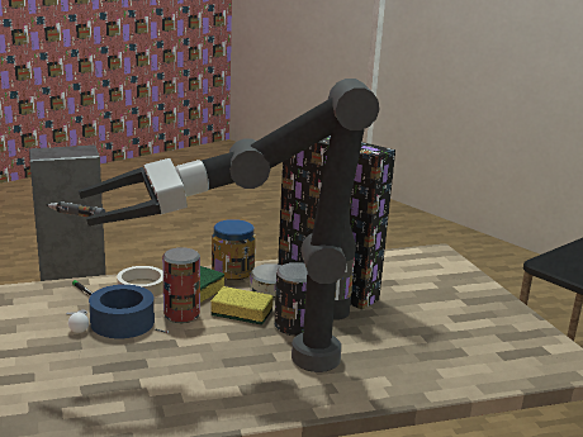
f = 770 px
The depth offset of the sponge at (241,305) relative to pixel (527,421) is -1.21 meters.
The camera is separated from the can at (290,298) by 1.31 meters.
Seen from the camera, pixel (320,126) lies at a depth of 1.12 meters.
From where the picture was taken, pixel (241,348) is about 1.29 meters away.
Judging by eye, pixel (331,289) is 1.20 meters from the camera.
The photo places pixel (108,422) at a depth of 1.08 meters.
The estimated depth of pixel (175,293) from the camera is 1.33 meters.
